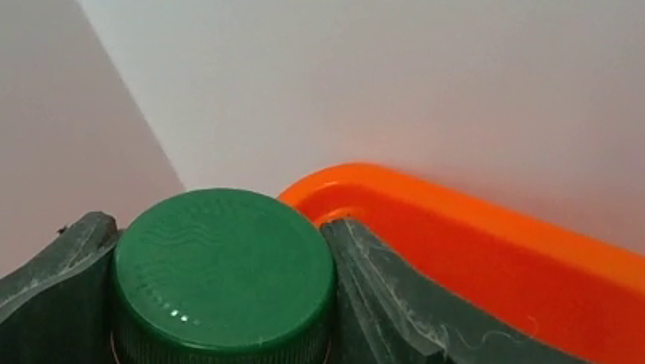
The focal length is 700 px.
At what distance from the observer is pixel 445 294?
103mm

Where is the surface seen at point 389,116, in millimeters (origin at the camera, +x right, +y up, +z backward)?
(34, 36, -379)

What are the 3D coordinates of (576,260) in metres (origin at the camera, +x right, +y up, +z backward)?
(0.111, -0.034, -0.325)

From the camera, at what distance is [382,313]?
0.094 m

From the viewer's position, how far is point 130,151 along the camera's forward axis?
521 millimetres

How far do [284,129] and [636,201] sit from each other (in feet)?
0.665

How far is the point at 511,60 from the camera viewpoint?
0.310 m

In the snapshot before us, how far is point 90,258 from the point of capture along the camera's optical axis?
110 millimetres

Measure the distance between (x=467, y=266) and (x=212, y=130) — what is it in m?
0.203

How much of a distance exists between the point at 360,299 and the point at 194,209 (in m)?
0.036

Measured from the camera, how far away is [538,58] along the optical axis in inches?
11.92

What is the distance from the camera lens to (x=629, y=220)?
1.089 feet

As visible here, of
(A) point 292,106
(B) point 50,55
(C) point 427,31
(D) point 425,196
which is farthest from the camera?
(B) point 50,55

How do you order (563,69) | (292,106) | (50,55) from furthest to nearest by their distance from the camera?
(50,55) > (292,106) > (563,69)

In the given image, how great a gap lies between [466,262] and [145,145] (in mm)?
269

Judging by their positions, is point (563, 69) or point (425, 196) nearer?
point (563, 69)

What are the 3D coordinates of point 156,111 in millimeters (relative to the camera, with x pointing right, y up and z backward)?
(-125, 53, -512)

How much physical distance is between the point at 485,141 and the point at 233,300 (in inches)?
10.31

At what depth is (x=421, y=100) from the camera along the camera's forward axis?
35.7cm

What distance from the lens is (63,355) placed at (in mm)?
92

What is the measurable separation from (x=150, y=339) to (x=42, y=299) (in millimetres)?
20

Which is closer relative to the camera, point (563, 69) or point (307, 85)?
point (563, 69)

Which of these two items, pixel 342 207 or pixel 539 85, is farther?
pixel 342 207
